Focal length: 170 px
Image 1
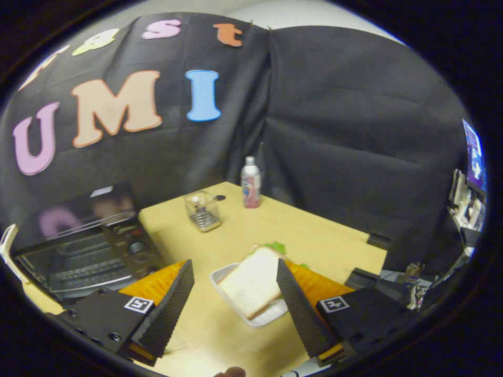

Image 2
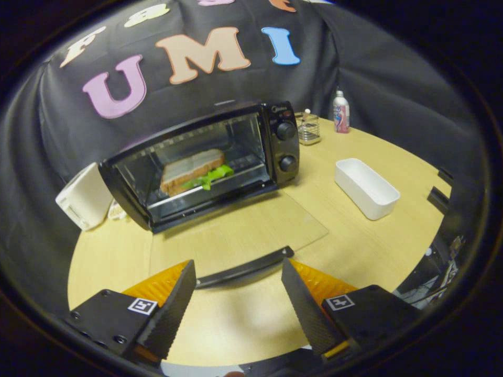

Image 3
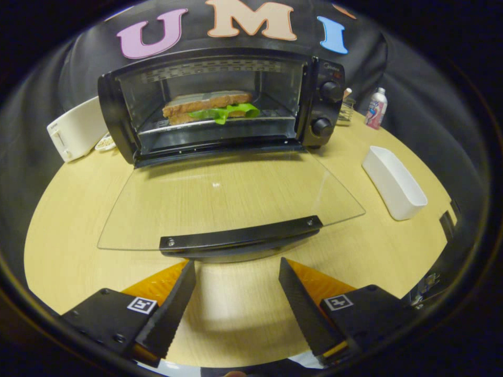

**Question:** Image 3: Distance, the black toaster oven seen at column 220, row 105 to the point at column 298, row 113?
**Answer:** 11.5 cm

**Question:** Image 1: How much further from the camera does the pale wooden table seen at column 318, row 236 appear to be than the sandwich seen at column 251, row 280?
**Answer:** 21.5 cm

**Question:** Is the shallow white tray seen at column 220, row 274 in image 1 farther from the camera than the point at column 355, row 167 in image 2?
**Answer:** no

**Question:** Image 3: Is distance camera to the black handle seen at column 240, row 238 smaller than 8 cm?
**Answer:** no

